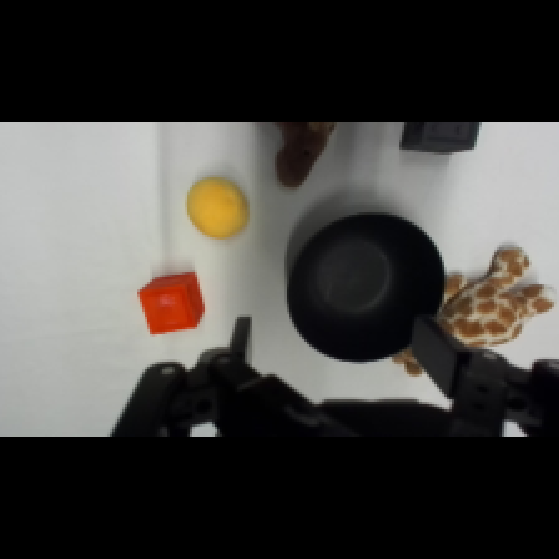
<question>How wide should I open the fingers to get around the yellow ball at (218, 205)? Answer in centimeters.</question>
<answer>Approx. 6.2 cm.</answer>
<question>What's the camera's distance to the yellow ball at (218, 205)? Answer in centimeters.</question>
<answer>Approx. 31.0 cm.</answer>
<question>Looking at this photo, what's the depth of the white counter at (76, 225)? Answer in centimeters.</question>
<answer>Approx. 36.7 cm.</answer>
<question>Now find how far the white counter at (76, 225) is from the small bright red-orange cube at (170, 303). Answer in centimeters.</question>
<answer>Approx. 15.6 cm.</answer>
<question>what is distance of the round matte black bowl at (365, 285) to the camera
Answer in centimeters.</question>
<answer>Approx. 39.2 cm.</answer>
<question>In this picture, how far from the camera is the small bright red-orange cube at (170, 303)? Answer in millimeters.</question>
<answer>Approx. 344 mm.</answer>
